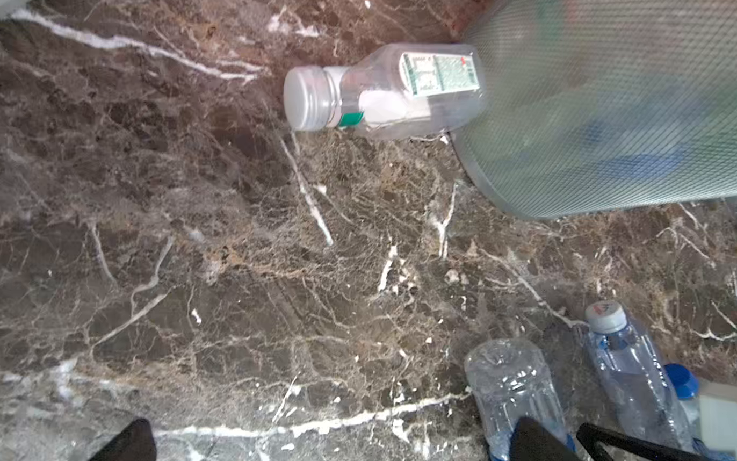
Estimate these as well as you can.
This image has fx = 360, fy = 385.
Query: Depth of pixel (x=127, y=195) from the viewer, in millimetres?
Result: About 211 millimetres.
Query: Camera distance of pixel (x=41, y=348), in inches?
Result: About 7.1 inches.
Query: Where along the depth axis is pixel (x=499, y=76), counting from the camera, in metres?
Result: About 0.317 metres.
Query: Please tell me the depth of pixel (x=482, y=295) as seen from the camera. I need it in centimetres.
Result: About 35.8 centimetres.
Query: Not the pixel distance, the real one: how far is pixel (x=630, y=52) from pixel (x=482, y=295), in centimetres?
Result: About 20.4 centimetres.
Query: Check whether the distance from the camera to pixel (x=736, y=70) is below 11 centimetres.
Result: No.
